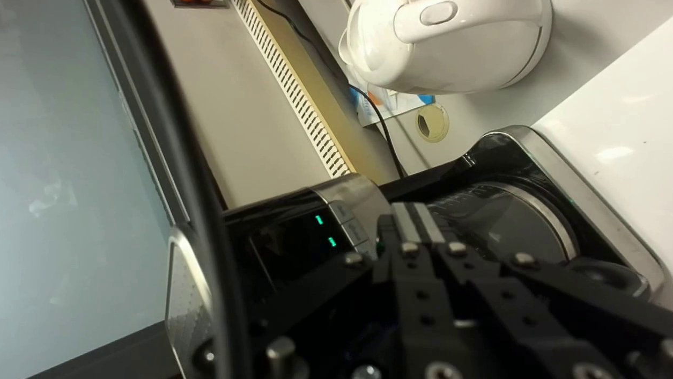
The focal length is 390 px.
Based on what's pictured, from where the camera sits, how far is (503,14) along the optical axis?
36.4cm

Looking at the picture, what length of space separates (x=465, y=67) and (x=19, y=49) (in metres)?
0.76

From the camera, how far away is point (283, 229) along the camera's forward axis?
23.8 centimetres

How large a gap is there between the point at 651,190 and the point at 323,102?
503mm

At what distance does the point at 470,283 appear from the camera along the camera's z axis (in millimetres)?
108

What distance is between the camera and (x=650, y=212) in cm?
34.6

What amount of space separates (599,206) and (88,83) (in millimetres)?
811

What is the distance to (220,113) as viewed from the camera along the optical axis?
70.5 cm

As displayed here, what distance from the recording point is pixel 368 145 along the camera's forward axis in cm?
76.2

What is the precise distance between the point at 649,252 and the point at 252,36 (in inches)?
29.81

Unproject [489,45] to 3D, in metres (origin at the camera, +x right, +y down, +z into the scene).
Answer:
(0.166, -0.156, 0.426)

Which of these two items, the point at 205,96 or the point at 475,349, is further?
the point at 205,96

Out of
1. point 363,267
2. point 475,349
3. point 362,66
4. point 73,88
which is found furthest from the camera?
point 73,88

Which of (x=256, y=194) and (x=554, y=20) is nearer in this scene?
(x=554, y=20)

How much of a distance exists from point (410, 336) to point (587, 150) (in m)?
0.37

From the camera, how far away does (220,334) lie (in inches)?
3.23

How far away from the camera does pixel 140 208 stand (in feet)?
2.17

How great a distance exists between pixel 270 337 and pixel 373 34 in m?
0.39

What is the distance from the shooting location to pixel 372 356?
87 millimetres

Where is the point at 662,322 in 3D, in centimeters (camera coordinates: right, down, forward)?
(7.9, 3.2, 9.5)

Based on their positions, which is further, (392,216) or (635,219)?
(635,219)

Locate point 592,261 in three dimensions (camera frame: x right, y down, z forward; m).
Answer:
(0.207, 0.058, 0.317)

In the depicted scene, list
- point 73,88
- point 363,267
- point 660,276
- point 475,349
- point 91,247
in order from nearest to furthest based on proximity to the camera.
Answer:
1. point 475,349
2. point 363,267
3. point 660,276
4. point 91,247
5. point 73,88
